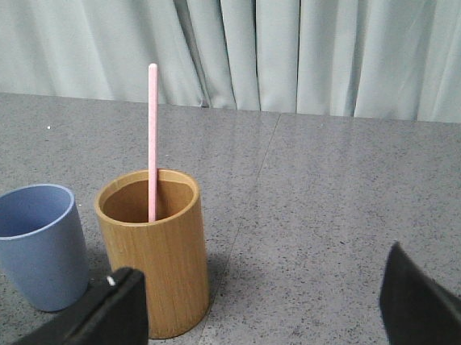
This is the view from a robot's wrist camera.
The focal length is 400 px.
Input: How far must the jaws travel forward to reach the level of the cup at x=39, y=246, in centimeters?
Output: 19.3 centimeters
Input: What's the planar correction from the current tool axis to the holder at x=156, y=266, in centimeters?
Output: 8.0 centimeters left; 9.8 centimeters down
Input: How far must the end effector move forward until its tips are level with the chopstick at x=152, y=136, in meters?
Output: 0.226 meters
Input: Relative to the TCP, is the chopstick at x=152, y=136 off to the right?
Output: Nope
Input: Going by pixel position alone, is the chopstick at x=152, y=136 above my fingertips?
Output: Yep
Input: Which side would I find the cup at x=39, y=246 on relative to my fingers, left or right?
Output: Left
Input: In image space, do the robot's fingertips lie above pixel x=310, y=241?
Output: Nope
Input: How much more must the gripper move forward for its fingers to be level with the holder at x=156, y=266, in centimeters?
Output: 17.0 centimeters
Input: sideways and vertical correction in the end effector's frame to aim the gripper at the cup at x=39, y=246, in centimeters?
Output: 18.1 centimeters left; 9.3 centimeters down
